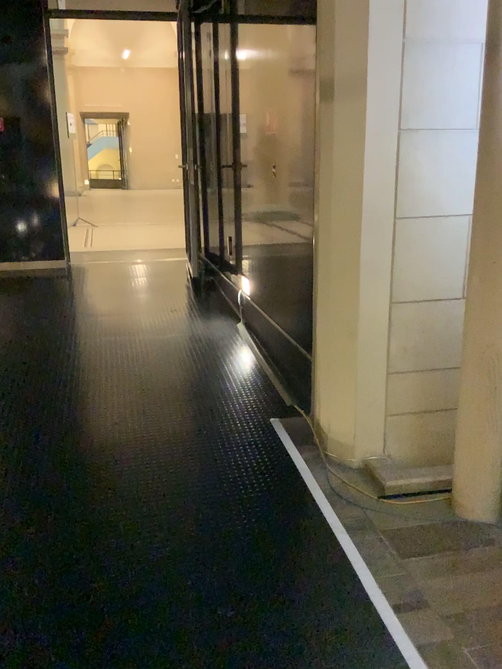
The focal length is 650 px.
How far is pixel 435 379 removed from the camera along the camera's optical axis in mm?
3331

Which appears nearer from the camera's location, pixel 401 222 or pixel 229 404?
pixel 401 222

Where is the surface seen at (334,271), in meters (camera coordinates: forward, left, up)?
(3.12, -0.40, 0.30)

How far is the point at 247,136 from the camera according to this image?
4156mm

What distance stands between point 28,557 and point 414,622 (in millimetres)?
1404

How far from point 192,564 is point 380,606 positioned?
0.69 meters

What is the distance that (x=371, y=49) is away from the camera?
2817mm

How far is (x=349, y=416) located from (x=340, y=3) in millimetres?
1907

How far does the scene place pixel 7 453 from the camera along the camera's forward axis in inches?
125

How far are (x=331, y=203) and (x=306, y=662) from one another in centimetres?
195

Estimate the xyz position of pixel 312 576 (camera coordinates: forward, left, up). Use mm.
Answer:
(2343, -220, -865)

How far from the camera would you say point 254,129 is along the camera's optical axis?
413 cm

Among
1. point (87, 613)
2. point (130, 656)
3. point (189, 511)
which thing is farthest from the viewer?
point (189, 511)

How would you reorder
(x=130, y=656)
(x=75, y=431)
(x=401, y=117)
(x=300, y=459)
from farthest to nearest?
(x=75, y=431) → (x=300, y=459) → (x=401, y=117) → (x=130, y=656)

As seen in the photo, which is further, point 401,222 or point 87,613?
point 401,222

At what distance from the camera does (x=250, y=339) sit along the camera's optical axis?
4.69 m

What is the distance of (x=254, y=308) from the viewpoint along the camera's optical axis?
190 inches

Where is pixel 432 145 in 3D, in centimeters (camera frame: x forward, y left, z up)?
(300, -83, 87)

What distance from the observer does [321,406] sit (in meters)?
3.41

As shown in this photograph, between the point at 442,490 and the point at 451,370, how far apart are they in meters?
0.62

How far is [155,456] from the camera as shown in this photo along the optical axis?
315 cm

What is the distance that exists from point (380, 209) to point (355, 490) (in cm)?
133

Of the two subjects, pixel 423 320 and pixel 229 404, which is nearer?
pixel 423 320
